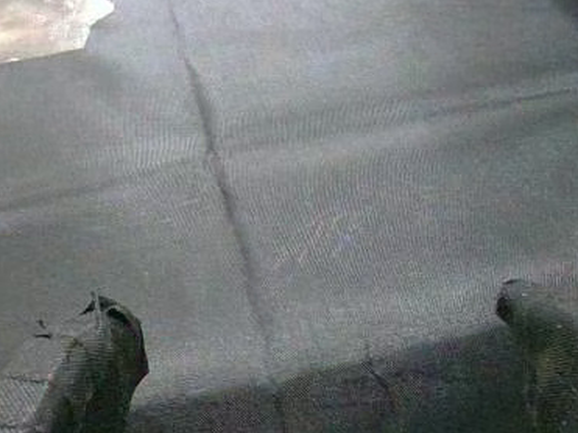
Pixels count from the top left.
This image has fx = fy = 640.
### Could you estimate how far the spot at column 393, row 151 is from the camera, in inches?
Approximately 7.3 inches

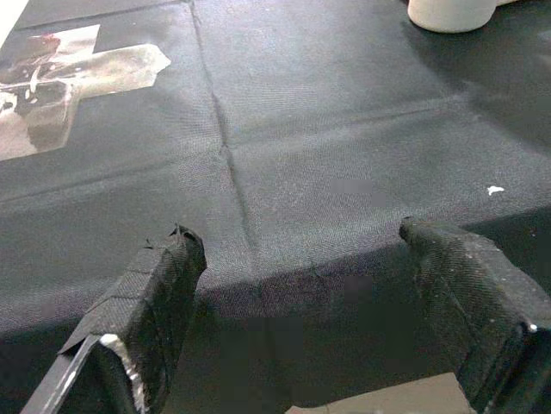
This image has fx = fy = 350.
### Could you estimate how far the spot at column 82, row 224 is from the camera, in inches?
Approximately 6.1 inches

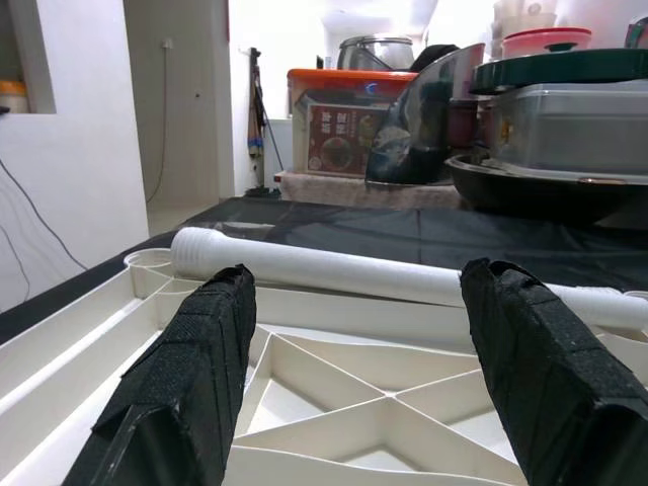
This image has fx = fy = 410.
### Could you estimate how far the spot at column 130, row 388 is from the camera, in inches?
Approximately 2.5 inches

